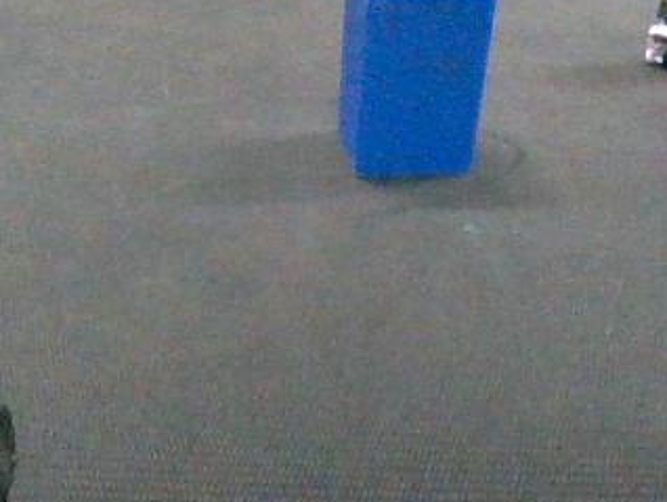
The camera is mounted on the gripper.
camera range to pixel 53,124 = 14.4 inches.
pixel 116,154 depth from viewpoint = 13.5 inches.
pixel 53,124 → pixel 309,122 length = 4.4 inches.
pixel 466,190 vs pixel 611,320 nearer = Pixel 611,320.
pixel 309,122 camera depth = 14.9 inches.
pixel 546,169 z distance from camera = 13.6 inches.
